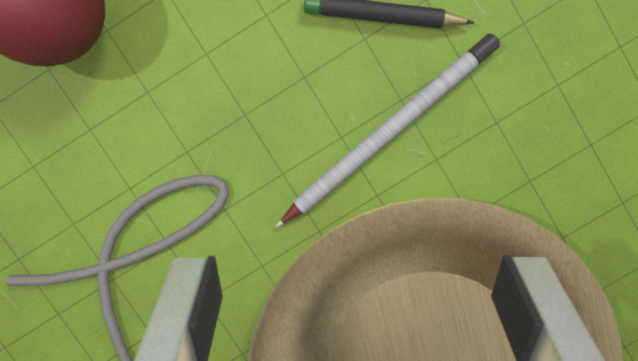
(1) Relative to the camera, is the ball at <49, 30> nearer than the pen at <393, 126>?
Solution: Yes.
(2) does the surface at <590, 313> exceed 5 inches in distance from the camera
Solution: Yes.
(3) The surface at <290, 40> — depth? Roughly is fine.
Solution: 9 inches.
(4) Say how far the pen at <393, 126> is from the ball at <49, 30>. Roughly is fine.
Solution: 6 inches.
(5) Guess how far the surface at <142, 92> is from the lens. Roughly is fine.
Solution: 9 inches.
